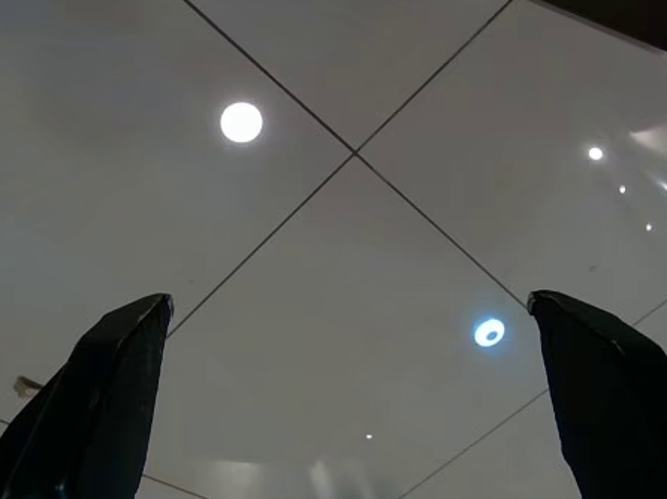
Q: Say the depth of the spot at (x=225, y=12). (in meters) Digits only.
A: 0.565
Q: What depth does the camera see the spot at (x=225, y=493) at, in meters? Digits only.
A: 0.952
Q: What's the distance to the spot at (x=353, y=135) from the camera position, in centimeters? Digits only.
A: 66.5
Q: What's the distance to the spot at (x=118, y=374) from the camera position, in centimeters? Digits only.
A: 8.2
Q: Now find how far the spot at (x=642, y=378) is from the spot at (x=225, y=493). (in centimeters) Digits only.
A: 96.5
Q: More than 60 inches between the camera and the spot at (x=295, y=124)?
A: No.
